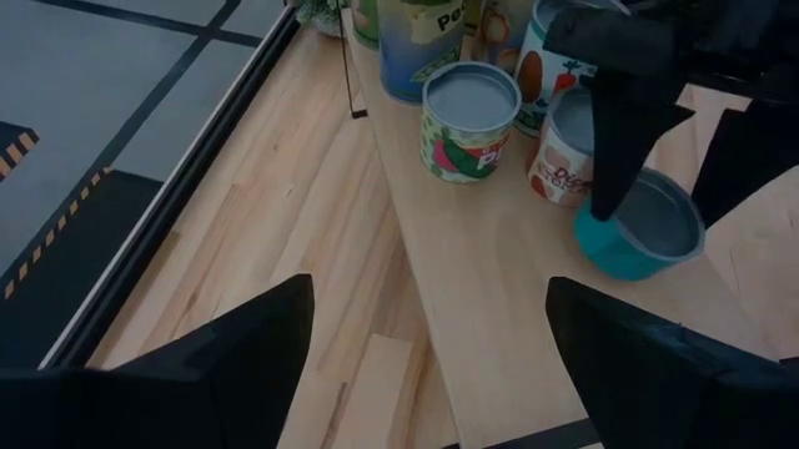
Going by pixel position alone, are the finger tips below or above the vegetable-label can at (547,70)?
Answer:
below
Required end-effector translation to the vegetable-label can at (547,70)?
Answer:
0.084 meters right, then 0.063 meters up, then 0.187 meters forward
